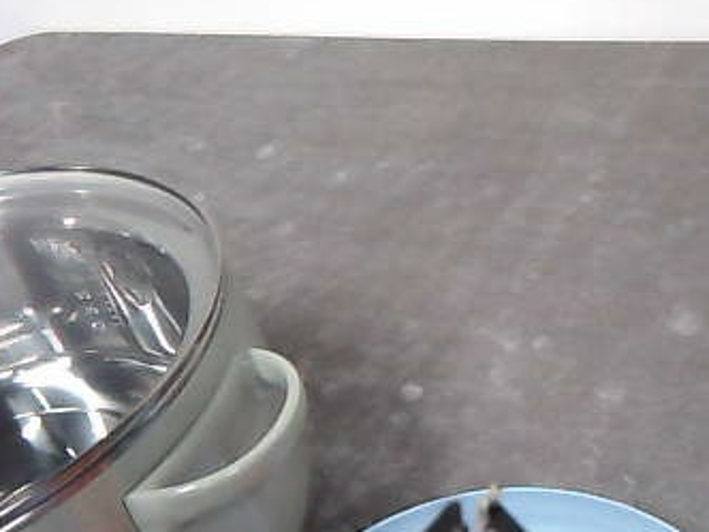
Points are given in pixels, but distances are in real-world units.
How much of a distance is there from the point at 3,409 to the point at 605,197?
0.359 meters

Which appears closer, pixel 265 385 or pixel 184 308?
pixel 265 385

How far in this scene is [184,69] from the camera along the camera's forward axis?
0.913 metres

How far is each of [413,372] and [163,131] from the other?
39.7 centimetres

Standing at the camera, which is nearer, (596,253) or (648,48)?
(596,253)

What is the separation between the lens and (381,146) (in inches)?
28.09

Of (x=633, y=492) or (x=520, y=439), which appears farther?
(x=520, y=439)

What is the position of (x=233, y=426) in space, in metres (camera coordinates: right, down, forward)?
(-0.041, 0.055, 0.335)

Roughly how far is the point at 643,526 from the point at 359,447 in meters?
0.153

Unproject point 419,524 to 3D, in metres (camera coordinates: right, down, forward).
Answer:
(0.026, 0.107, 0.390)

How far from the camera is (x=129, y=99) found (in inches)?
34.71

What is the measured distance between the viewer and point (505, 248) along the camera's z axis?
0.575 meters

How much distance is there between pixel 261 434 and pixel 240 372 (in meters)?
0.024

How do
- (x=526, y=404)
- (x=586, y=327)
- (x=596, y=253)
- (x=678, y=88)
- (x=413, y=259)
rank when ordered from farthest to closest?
(x=678, y=88), (x=413, y=259), (x=596, y=253), (x=586, y=327), (x=526, y=404)

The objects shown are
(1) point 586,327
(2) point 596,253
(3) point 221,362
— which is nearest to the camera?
(3) point 221,362

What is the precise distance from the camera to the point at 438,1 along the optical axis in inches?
33.05

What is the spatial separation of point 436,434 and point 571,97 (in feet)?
1.149

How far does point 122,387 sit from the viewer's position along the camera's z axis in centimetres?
46.1

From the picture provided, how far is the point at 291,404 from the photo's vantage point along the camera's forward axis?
318mm

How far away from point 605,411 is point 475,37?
0.474 metres

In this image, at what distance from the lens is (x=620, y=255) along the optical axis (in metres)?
0.543

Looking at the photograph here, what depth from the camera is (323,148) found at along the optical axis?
2.394ft

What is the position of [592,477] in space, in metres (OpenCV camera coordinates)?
(0.106, 0.094, 0.416)
